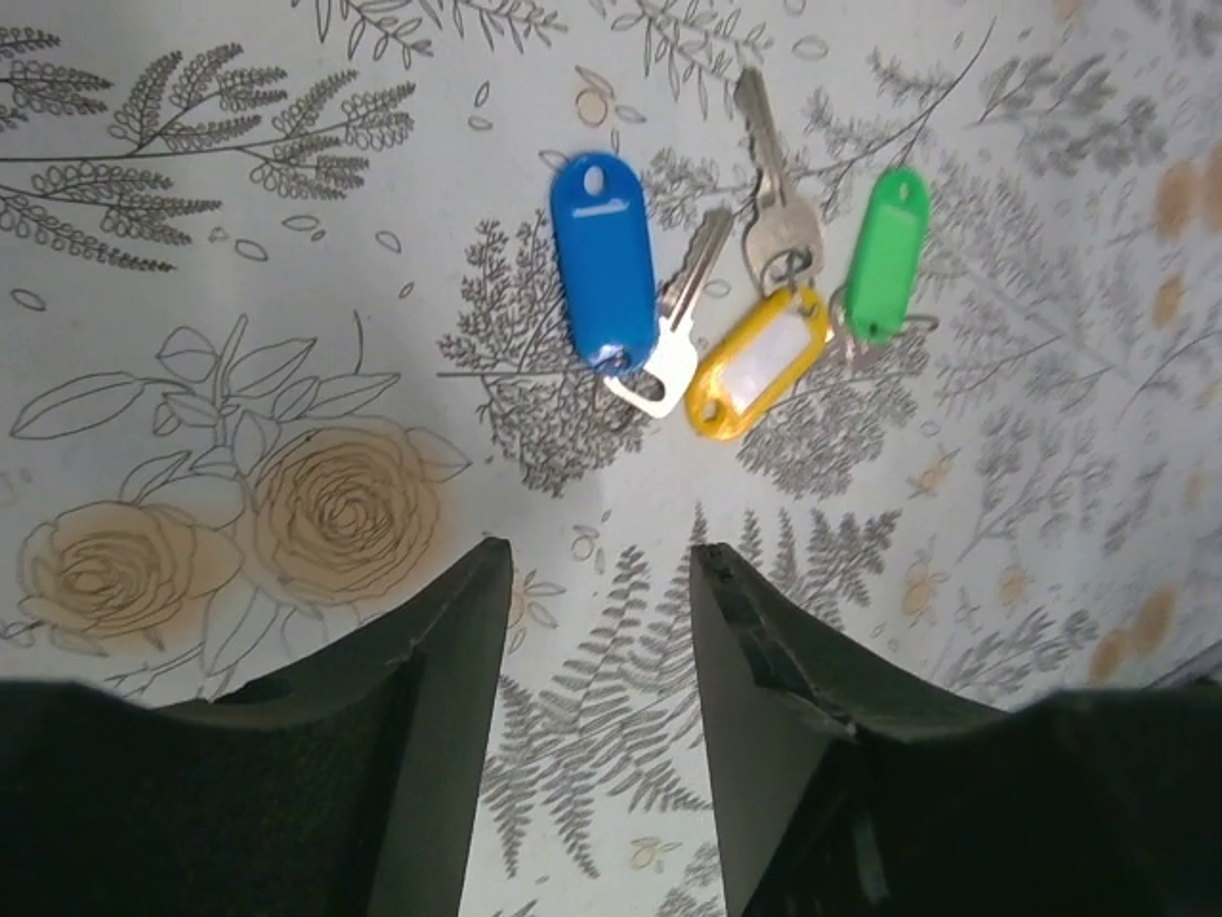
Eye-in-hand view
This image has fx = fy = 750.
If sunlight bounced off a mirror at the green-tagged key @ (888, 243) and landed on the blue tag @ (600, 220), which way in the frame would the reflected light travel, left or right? left
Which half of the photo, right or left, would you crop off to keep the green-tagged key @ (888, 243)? left
